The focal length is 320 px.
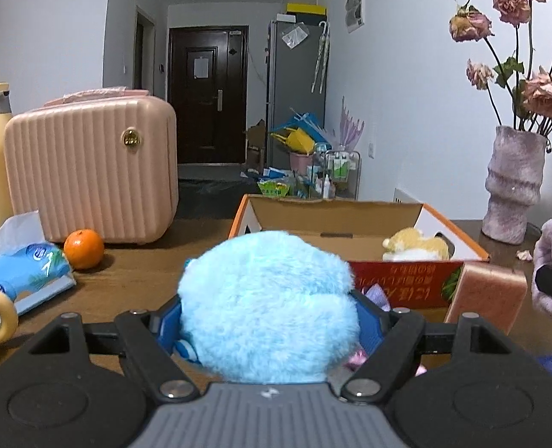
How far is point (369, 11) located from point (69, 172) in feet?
6.675

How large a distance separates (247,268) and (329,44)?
10.148 ft

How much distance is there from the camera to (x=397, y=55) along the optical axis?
4.666 ft

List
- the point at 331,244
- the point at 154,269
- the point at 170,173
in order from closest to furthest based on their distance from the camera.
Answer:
the point at 154,269, the point at 170,173, the point at 331,244

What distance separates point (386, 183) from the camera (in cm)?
168.3

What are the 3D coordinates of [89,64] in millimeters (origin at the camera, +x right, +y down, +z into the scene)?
(-1557, -1328, 2093)

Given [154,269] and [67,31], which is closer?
[154,269]

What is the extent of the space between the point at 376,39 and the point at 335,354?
2.038m

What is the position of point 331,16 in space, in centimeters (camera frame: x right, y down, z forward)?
(53.1, -194.2, 249.9)

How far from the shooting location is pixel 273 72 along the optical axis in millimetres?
2745

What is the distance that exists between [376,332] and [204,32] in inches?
194.02

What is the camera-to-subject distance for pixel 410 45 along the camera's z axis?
4.177 feet

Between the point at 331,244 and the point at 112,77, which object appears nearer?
the point at 331,244

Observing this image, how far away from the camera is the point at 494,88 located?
77.7cm

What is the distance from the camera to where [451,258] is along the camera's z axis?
42.3cm

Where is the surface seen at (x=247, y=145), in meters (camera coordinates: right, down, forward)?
(-0.410, -1.148, 4.557)

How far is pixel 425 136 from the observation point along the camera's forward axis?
4.140 feet

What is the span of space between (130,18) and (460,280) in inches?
138.12

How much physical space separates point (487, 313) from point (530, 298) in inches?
8.65

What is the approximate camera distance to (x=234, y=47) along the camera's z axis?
4.142 m

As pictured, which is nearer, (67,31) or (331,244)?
(331,244)

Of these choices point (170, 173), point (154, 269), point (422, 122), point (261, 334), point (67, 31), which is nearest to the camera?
point (261, 334)

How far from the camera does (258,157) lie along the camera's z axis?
4286 millimetres
